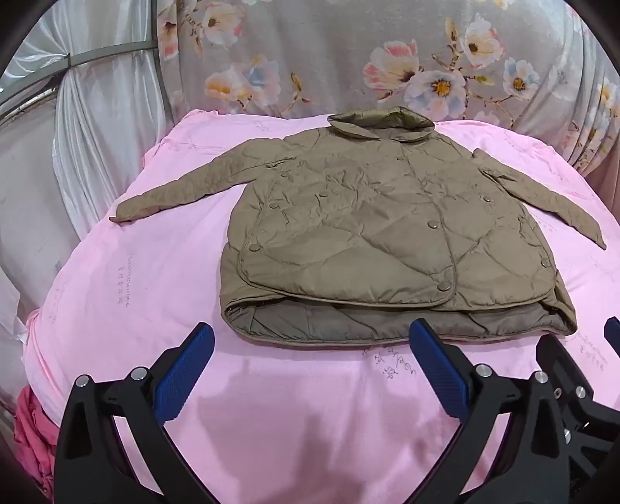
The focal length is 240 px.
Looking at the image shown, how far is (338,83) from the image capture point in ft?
1.946

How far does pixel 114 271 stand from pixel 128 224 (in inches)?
5.39

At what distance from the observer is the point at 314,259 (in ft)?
0.790

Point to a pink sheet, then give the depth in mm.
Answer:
[295, 403], 171 mm

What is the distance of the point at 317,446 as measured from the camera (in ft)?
0.467

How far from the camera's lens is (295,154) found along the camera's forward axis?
1.536 feet

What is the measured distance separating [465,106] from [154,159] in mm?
984

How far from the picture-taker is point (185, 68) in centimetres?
54.5

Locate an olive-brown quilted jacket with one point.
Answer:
(368, 228)

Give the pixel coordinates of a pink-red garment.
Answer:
(30, 433)

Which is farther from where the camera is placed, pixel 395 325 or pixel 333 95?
pixel 333 95

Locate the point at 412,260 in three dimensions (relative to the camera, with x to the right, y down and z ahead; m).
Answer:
(0.104, 0.008, 0.227)

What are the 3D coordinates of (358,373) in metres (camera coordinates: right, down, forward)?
(0.042, 0.104, 0.184)

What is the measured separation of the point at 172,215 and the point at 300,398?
1.264 feet

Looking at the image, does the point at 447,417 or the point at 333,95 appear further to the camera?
the point at 333,95

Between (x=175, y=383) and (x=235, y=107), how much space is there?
864mm

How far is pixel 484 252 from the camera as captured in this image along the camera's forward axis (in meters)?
0.225

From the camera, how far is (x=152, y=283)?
0.280m

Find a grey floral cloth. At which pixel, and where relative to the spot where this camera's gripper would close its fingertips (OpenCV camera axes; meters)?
[349,57], offset (0.115, -0.599, 0.383)

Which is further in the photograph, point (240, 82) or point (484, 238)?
point (240, 82)

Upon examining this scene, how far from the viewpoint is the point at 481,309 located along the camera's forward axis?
0.181 metres
